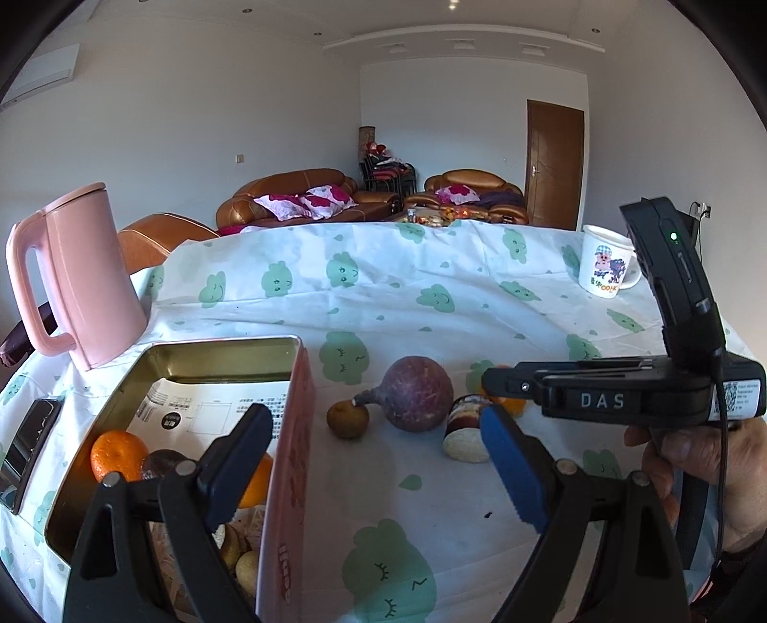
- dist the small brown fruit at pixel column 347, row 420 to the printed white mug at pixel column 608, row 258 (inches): 16.6
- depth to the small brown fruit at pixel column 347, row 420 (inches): 7.0
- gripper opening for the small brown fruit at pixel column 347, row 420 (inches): 1.1
